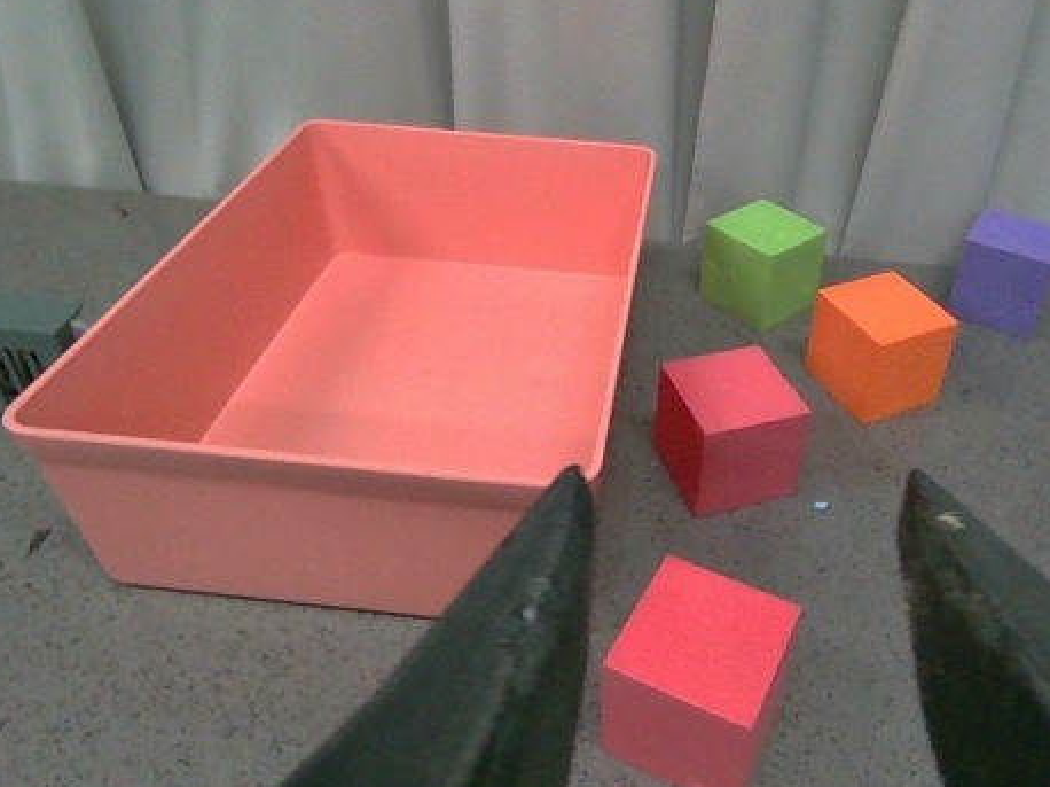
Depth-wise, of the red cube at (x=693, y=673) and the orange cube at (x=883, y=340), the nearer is the red cube.
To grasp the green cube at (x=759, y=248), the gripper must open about 8.5 cm.
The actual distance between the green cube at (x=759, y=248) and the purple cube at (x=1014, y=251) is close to 17.7 cm.
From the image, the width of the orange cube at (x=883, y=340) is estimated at 9.7 cm.
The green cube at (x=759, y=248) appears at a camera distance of 61.7 cm.
